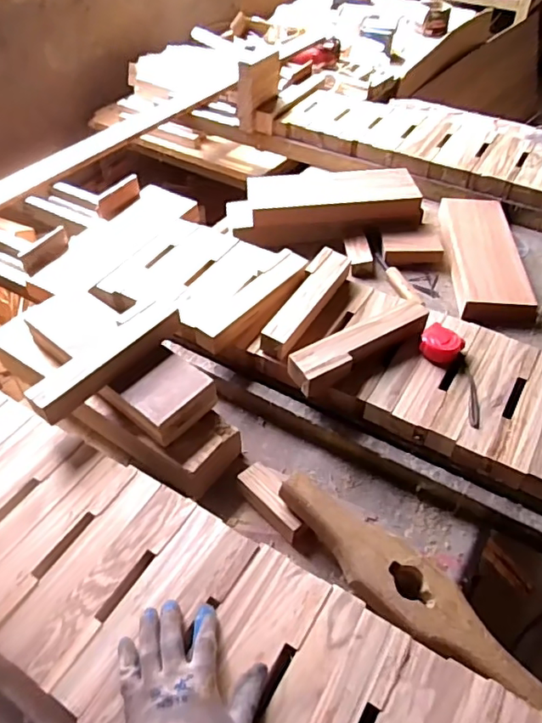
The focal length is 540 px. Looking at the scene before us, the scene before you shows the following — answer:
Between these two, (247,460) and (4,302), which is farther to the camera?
(4,302)

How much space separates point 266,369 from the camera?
0.894m

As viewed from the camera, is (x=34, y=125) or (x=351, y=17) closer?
(x=34, y=125)

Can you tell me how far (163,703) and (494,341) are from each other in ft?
2.329

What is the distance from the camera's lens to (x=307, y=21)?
7.168 feet

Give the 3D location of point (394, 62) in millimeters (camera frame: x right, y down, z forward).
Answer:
(481, -1163, 2089)

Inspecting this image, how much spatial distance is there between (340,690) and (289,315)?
52.5cm

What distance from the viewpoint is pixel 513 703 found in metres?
0.544

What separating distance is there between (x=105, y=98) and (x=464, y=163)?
4.490 ft

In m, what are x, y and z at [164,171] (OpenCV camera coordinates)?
(-0.352, -0.628, 1.772)

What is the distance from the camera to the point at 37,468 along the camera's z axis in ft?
2.432

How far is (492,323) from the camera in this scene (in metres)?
1.032

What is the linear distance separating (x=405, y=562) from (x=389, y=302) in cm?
46.1

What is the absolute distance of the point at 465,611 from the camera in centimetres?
65.1

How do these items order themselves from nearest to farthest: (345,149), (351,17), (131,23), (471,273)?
1. (471,273)
2. (345,149)
3. (131,23)
4. (351,17)

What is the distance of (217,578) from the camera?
25.07 inches

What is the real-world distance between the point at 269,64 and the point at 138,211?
580 mm

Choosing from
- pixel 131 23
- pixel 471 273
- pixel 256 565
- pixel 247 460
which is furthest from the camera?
pixel 131 23

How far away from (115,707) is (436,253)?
38.61 inches

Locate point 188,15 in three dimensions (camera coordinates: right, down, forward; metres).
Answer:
(-0.341, -1.423, 2.209)

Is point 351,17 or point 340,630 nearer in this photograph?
point 340,630

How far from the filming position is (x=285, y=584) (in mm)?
632

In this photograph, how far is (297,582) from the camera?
63.2cm
